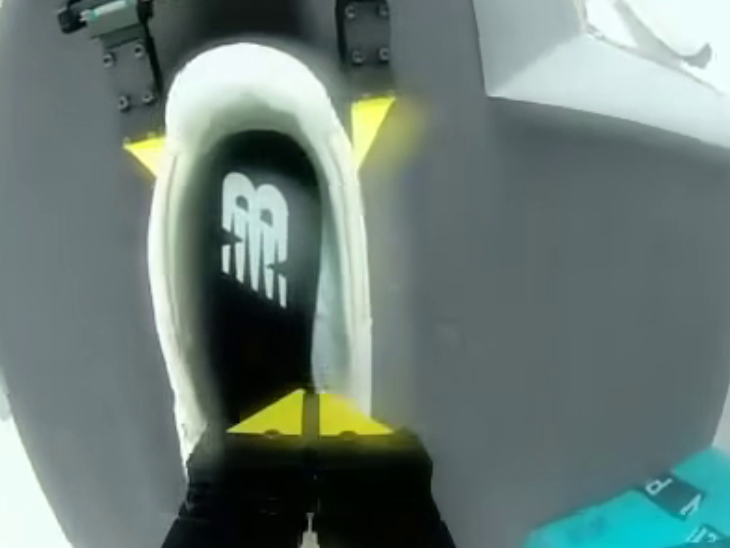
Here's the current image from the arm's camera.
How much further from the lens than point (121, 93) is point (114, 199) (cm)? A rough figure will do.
7
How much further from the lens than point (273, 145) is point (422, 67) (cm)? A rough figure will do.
5
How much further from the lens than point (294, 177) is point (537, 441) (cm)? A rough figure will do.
9
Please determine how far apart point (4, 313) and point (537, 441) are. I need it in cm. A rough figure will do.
40
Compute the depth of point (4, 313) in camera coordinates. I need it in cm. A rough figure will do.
19
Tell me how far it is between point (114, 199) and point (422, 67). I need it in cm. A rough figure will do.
20
